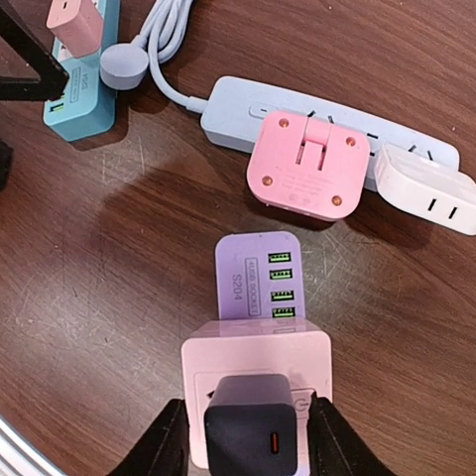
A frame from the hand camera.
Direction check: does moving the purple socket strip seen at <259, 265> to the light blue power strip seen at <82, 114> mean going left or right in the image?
Left.
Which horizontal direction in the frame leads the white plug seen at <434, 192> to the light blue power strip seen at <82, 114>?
Left.
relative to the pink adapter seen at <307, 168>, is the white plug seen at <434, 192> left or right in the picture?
Right.
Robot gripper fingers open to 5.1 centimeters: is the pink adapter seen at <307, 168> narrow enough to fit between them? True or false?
False.
